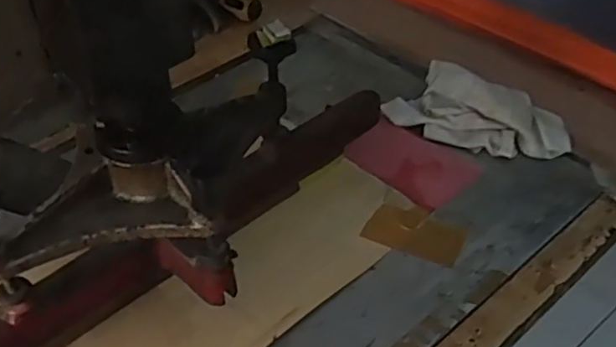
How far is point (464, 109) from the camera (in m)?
0.638
